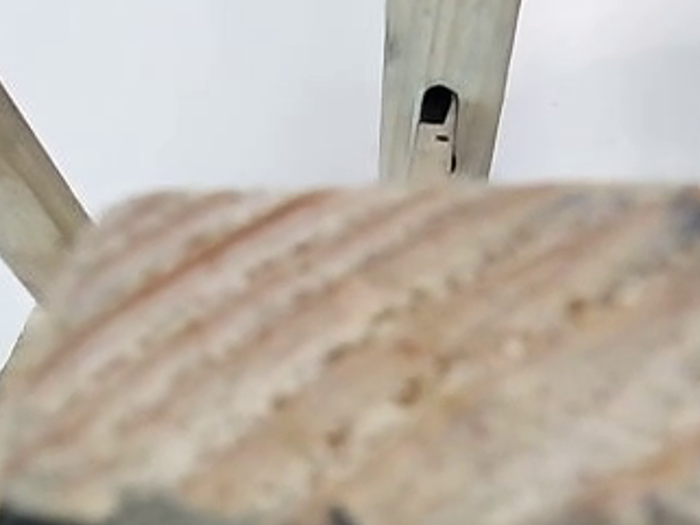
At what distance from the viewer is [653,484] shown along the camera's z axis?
5.2 cm

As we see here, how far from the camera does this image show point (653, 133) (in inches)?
13.27

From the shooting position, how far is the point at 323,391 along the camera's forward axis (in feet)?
0.193

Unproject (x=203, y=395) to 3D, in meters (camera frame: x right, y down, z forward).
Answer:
(-0.013, 0.012, 0.059)

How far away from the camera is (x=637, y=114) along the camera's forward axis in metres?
0.346

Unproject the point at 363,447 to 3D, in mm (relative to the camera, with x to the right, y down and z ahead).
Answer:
(1, 16, 57)

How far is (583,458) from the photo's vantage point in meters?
0.053

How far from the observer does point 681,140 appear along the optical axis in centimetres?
33.1

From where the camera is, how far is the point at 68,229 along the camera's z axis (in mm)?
168

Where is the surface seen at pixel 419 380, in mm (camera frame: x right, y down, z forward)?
(6, 11, 59)

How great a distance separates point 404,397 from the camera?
0.191 feet

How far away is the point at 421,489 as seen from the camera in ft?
0.179
